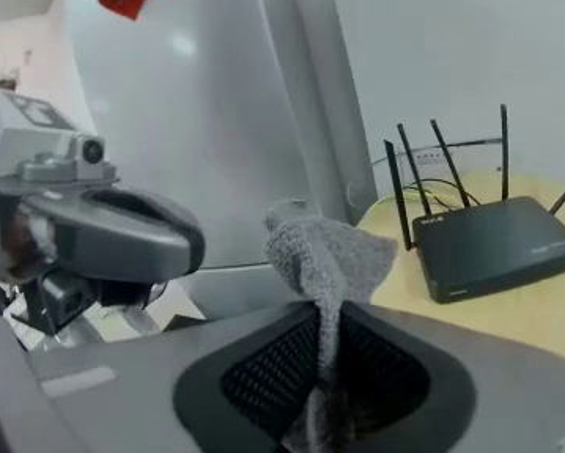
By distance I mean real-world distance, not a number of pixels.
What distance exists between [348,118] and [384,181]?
30.9 cm

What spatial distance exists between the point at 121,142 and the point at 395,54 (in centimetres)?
76.2

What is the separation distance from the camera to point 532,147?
42.3cm

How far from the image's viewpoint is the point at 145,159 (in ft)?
1.806

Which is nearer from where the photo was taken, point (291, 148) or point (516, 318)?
point (516, 318)

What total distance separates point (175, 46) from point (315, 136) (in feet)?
1.302

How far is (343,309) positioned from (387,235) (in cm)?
41.7

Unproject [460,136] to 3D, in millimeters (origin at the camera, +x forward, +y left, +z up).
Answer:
(521, -500, 246)

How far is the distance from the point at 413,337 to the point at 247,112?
448 millimetres

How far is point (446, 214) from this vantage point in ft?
1.240

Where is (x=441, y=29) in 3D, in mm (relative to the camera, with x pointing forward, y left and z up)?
(390, -393, 501)

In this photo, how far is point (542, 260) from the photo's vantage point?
0.704 ft

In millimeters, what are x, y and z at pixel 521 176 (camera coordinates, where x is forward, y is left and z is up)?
(423, -620, 108)

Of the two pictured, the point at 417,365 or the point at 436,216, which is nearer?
the point at 417,365

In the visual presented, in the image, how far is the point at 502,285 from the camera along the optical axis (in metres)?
0.251

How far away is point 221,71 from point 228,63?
2.2cm

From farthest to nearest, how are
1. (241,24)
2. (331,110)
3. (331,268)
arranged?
(331,110)
(241,24)
(331,268)

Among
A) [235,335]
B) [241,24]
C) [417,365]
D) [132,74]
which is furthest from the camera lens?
[132,74]

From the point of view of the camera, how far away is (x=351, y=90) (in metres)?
0.763

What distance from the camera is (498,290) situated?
0.257 metres

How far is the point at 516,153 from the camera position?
45.7cm

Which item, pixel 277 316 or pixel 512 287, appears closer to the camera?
pixel 277 316

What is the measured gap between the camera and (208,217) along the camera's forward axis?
1.927ft
